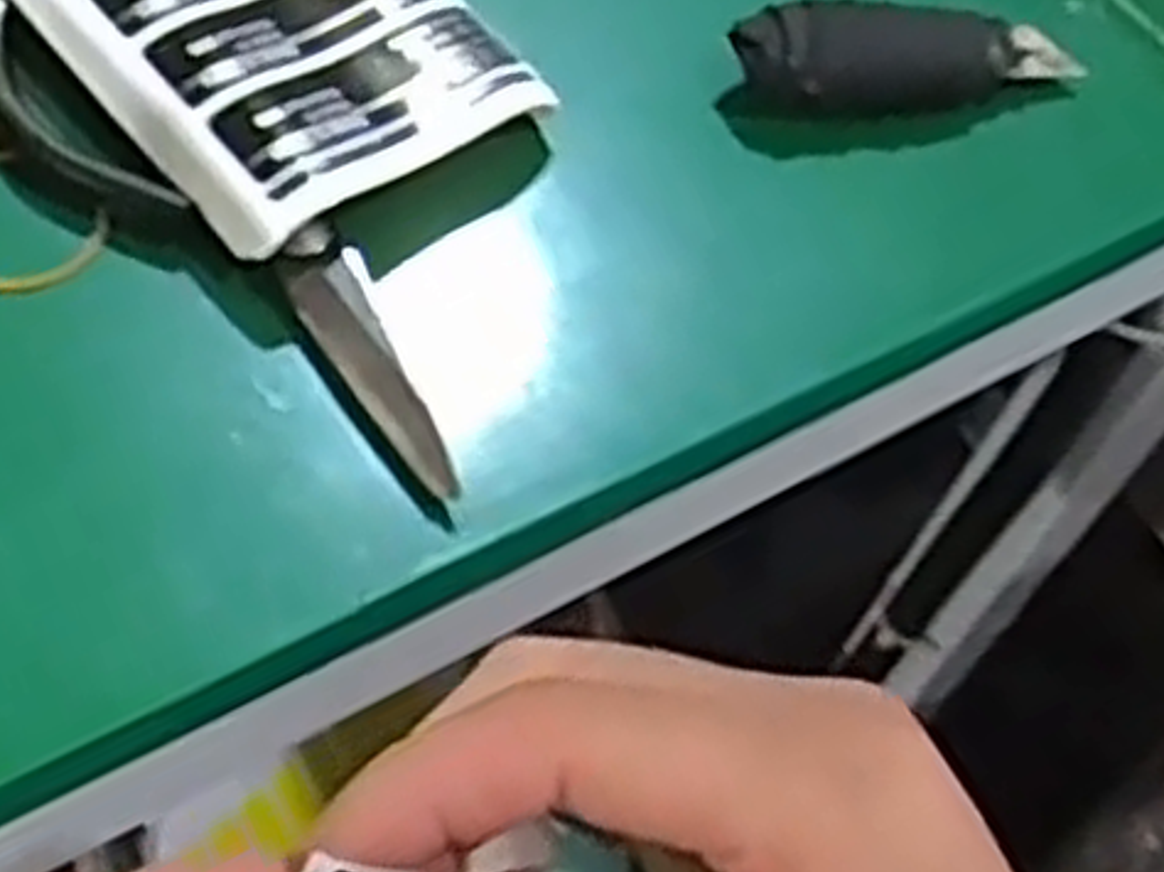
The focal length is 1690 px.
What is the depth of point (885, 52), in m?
0.440
